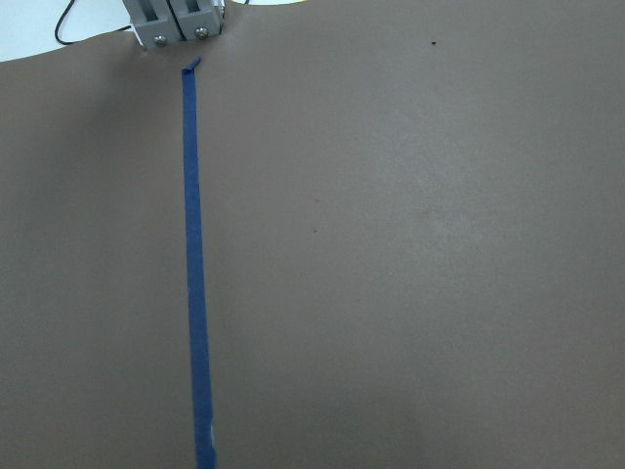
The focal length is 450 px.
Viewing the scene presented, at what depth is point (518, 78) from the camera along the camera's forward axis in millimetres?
316

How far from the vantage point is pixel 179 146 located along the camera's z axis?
0.318 meters

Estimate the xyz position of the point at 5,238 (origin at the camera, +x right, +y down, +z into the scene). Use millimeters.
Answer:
(-203, 4, 296)

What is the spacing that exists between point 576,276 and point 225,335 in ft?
0.639

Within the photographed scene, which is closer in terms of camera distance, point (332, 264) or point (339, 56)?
point (332, 264)

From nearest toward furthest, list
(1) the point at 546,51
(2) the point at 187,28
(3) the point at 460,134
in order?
(3) the point at 460,134
(1) the point at 546,51
(2) the point at 187,28

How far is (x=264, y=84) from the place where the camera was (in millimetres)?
338

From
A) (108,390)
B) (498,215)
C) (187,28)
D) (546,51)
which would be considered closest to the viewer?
(108,390)

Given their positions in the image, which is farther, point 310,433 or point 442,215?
point 442,215

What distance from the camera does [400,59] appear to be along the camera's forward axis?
1.102 ft

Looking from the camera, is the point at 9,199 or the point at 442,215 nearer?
the point at 442,215

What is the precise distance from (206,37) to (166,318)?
0.232m

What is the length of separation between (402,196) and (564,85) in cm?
14.3

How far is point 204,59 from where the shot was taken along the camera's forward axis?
357 mm

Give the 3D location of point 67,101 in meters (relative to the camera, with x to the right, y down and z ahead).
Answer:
(-0.192, -0.103, 0.351)

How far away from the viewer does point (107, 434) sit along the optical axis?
0.757 ft

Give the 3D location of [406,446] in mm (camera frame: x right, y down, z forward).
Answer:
(44, 101, 215)

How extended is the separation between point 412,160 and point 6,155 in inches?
11.53

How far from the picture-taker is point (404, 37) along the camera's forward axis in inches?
13.65

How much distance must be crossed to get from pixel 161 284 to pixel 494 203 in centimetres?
20.5

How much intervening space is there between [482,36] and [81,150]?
30.8 centimetres

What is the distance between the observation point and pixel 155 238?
0.283m

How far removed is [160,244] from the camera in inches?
11.07
